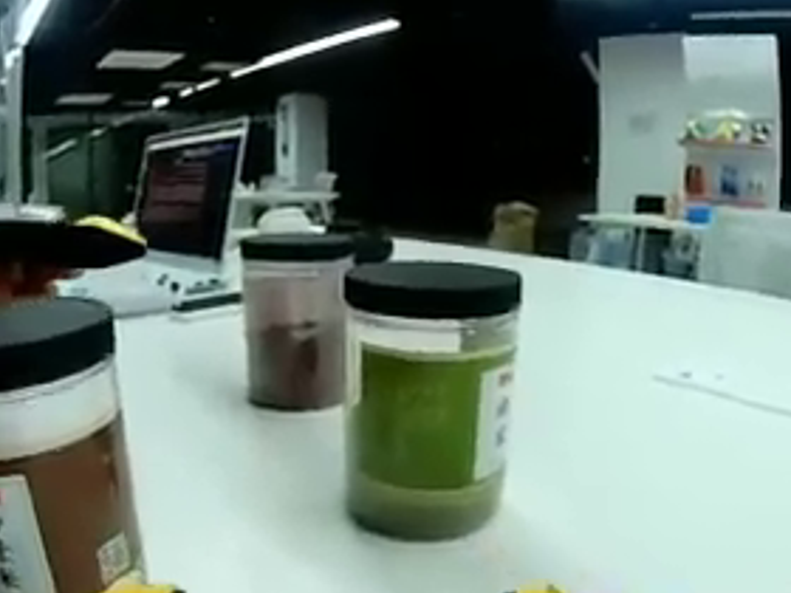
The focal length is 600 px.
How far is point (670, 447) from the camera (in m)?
0.344
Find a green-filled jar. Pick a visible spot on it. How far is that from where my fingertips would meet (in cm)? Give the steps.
Where the fingertips would meet: pixel (389, 561), depth ≈ 12.8 cm
Green-filled jar: pixel (430, 326), depth ≈ 24.2 cm
Ahead = object depth − fingertip depth = 24.2 − 12.8 = 11.4 cm
Right of the fingertips ≈ 2.6 cm
Down from the fingertips ≈ -5.2 cm
Distance = √(ahead² + right² + down²) = √(11.4² + 2.6² + (-5.2)²) = 12.8 cm
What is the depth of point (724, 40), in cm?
315.7
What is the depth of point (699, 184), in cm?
341.7
